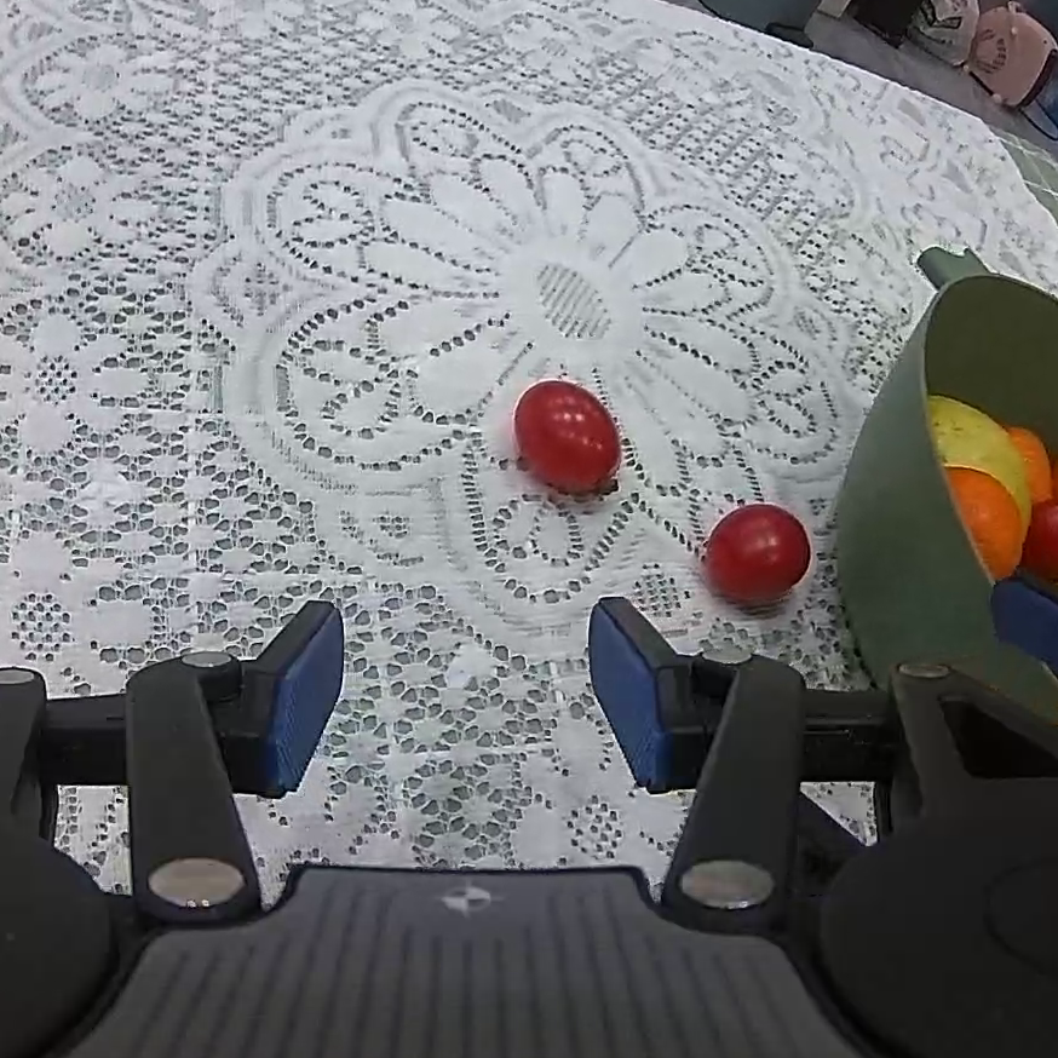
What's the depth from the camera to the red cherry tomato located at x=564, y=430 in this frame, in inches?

About 10.2 inches.

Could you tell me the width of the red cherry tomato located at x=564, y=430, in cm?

3.0 centimetres, roughly.

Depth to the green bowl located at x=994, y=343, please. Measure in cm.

Estimated at 29.9 centimetres.

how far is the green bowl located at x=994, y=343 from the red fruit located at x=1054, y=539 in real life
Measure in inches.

I get 3.0 inches.

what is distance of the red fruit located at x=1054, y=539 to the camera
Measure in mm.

It's roughly 273 millimetres from the lens.

